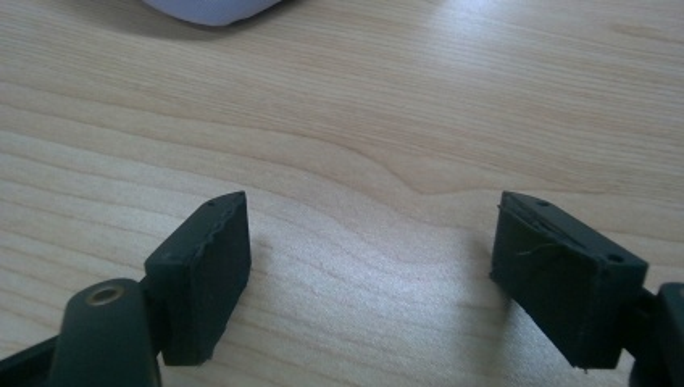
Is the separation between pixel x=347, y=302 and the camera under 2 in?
No.
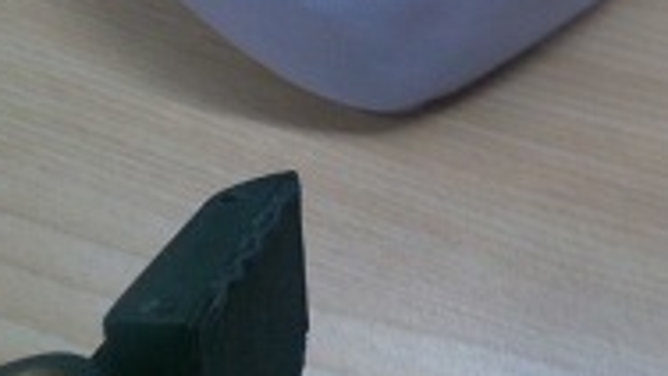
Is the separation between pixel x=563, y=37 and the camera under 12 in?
Yes.
